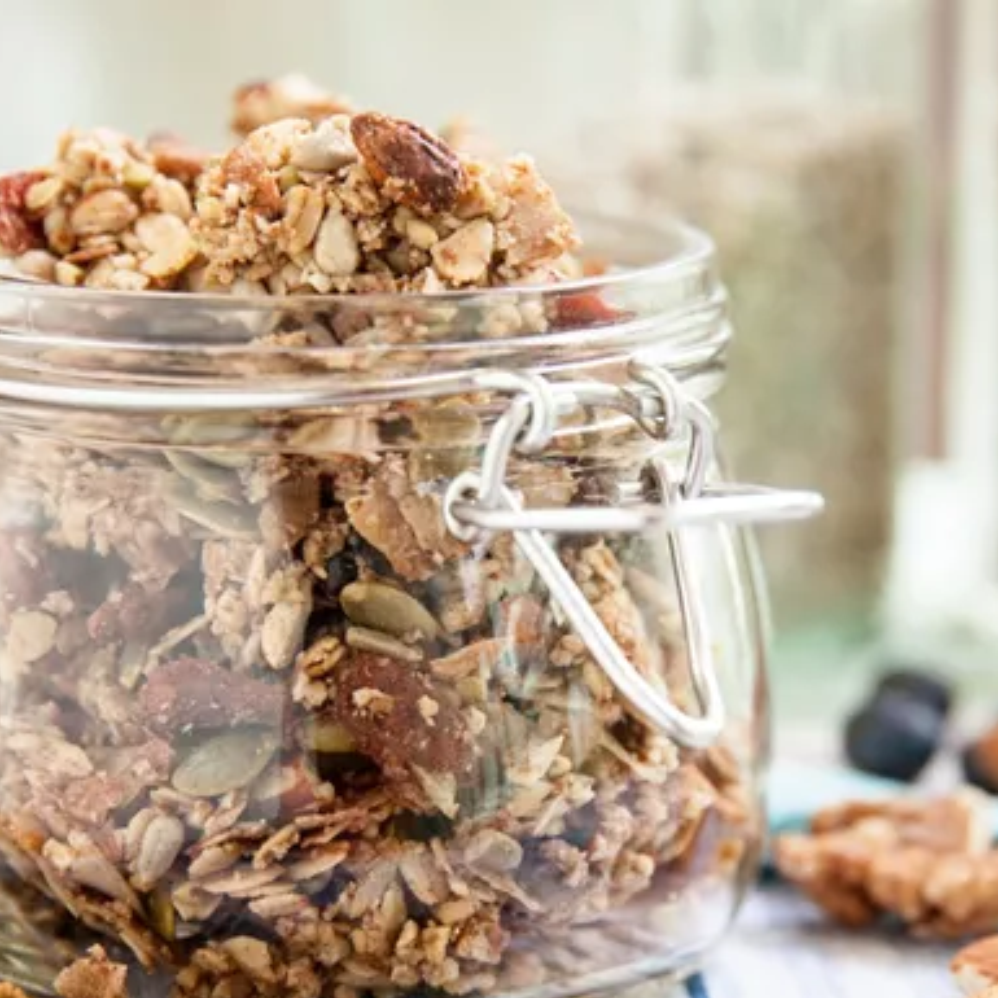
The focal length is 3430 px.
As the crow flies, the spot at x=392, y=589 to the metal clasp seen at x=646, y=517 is 31 millimeters.
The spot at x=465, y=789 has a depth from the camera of 390 millimeters.
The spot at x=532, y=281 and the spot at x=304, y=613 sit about 48 millimeters from each other.
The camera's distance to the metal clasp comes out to 380 millimeters.
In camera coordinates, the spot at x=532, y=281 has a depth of 399 millimeters.
